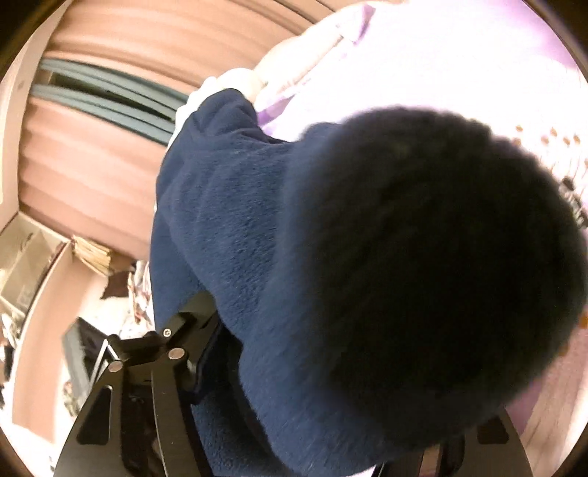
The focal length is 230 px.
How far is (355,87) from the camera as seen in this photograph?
0.215 m

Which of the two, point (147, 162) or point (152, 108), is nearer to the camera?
point (152, 108)

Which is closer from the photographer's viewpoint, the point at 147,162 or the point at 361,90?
the point at 361,90

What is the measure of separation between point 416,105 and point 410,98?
15 mm

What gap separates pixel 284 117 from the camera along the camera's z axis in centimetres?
37.7

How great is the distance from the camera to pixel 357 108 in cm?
19.5

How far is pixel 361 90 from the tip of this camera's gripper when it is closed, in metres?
0.245

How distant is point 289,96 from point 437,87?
32.8 centimetres

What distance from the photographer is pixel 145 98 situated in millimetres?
805

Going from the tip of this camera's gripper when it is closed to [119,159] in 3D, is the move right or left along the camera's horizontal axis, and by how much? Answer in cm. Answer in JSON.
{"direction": "left", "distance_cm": 108.5}

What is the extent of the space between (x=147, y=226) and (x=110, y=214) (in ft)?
1.061

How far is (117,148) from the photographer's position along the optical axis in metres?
0.946

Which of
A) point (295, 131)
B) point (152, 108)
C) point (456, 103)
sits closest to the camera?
point (456, 103)

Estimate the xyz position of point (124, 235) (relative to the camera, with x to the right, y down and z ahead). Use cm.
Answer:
(-127.9, -13.3, 134.5)

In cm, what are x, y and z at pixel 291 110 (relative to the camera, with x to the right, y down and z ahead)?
(-0.6, -26.7, 36.5)

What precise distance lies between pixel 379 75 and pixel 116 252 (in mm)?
1979

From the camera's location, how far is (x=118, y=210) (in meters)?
1.216

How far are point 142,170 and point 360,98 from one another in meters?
1.405

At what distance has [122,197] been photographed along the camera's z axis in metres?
1.168

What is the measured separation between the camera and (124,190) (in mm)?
1145

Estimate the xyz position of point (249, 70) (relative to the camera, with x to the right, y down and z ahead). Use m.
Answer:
(-0.113, -0.457, 0.423)

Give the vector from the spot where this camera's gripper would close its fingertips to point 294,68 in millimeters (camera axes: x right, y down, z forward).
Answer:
(-1, -413, 220)

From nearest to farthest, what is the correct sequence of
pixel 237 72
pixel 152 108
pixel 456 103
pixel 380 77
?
1. pixel 456 103
2. pixel 380 77
3. pixel 237 72
4. pixel 152 108

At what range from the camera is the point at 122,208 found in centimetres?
121.8

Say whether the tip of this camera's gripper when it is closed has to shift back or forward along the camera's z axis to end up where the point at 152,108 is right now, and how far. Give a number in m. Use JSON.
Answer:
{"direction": "forward", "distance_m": 0.735}

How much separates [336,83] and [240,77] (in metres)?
0.308

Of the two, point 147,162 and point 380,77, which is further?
point 147,162
